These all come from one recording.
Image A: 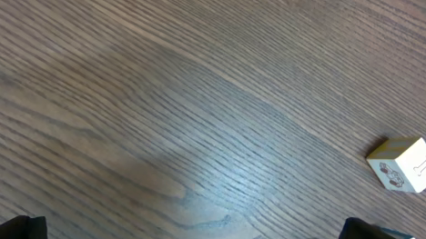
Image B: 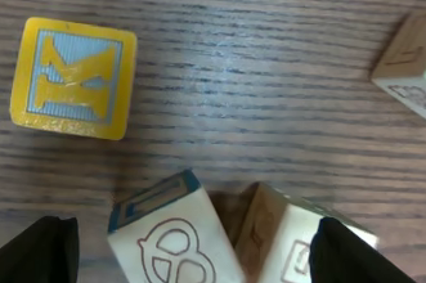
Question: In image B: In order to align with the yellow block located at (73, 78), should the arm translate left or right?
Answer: Left

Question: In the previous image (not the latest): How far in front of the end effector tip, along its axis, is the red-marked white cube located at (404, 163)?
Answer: 4.3 inches

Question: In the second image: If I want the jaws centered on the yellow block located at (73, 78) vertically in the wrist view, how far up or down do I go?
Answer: Up by 1.1 inches

